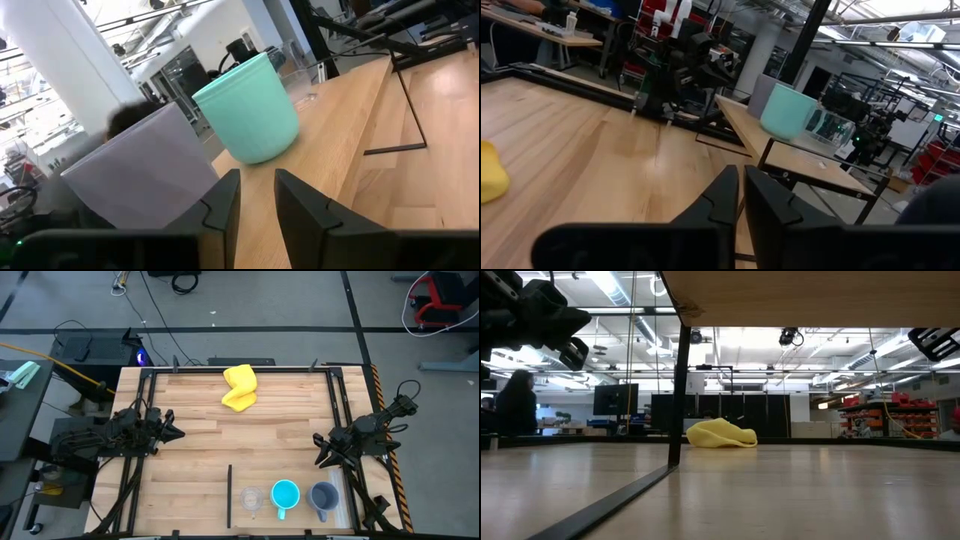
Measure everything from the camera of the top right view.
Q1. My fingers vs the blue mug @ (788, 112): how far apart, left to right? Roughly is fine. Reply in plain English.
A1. Seen from the wrist camera, the blue mug @ (788, 112) is offset from the fingertips by 4 inches to the right.

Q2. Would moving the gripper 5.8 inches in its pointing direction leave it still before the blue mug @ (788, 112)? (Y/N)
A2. Y

